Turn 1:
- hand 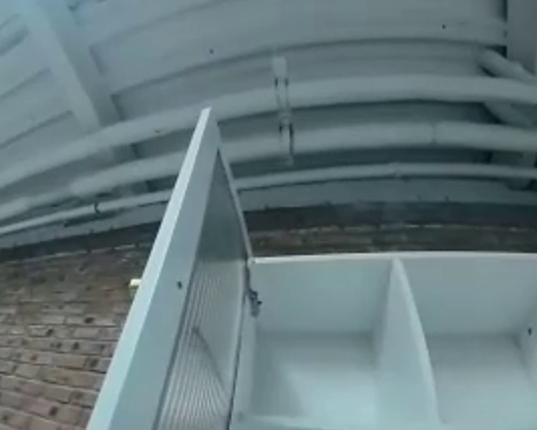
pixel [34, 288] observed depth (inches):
39
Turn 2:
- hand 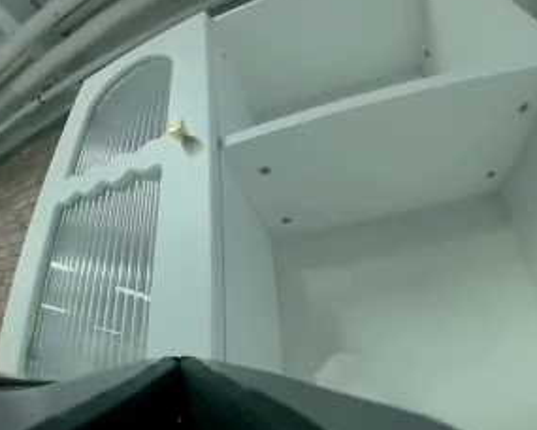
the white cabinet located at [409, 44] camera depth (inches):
20
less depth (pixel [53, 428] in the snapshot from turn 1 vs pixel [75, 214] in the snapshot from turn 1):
pixel [53, 428] in the snapshot from turn 1
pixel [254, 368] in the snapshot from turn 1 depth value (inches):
25
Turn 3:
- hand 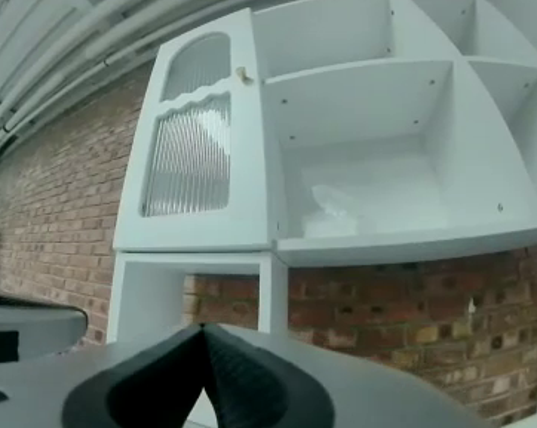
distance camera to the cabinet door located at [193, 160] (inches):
15
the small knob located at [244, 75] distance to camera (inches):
15
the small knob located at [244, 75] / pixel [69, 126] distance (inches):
60
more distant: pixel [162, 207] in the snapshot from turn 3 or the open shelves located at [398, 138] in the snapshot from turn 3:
open shelves located at [398, 138] in the snapshot from turn 3
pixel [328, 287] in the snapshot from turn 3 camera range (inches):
21
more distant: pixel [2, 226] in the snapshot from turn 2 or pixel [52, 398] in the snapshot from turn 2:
pixel [2, 226] in the snapshot from turn 2
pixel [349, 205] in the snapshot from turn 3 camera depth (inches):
21
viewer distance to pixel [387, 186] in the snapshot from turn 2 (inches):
15
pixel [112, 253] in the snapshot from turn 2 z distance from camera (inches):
10
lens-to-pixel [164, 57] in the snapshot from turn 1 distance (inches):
49
